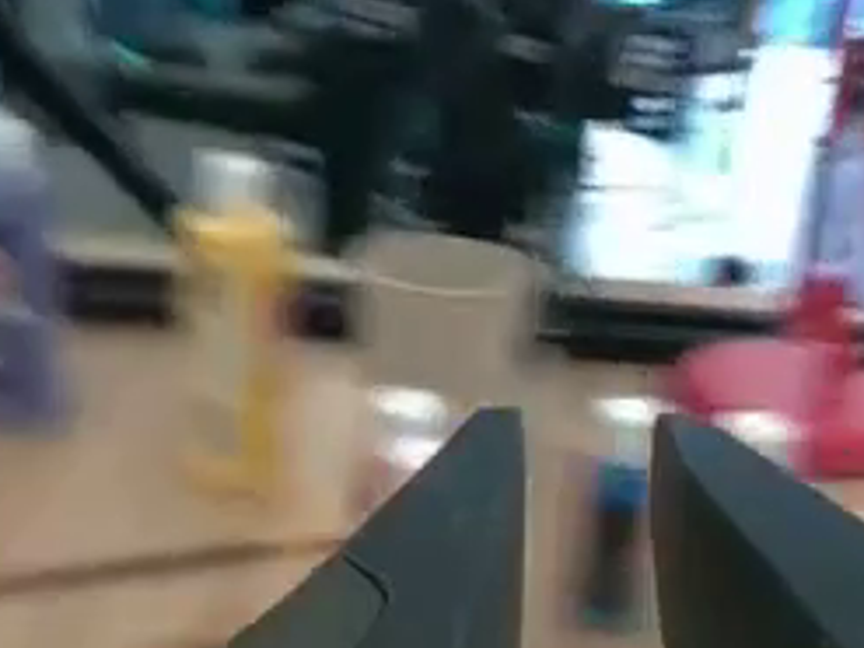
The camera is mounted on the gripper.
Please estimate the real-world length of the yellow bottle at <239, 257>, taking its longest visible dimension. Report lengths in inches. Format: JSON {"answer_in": 6.6}
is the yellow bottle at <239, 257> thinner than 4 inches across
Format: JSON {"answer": true}
